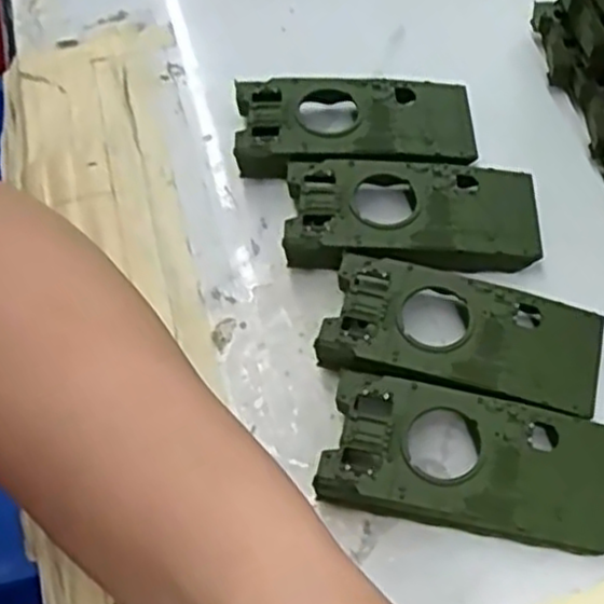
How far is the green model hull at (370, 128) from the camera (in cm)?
35.1
